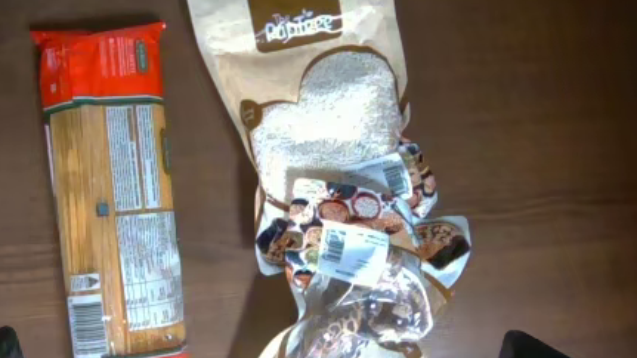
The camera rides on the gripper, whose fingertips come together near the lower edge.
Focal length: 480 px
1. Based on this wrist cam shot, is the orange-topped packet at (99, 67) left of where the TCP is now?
Yes.
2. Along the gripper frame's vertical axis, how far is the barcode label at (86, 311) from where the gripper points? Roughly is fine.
It's 15 centimeters down in the gripper's frame.
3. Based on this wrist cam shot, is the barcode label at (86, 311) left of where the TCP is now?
Yes.
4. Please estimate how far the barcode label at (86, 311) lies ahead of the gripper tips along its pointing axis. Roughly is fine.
19 centimeters in the pointing direction.
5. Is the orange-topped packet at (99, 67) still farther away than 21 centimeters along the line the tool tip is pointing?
Yes.
